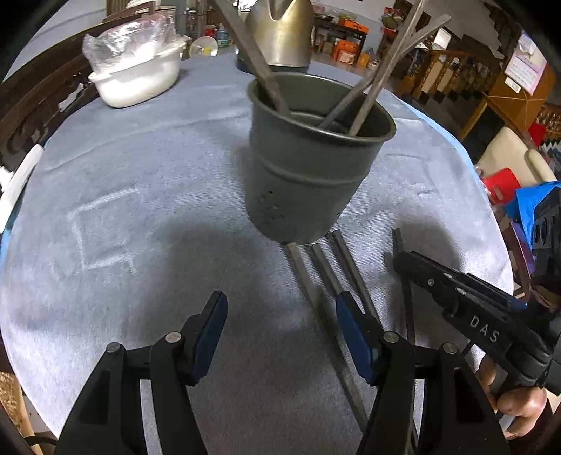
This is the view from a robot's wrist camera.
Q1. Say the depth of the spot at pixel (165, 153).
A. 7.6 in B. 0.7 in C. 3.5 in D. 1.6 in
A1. A

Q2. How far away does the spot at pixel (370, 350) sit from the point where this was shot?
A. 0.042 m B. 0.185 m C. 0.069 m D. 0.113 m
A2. C

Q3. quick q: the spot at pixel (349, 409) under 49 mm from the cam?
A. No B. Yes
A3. A

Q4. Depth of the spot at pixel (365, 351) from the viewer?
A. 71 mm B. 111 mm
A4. A

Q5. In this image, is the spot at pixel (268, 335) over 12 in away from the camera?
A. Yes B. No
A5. B

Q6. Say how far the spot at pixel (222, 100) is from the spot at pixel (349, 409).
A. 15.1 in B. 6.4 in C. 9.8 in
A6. A

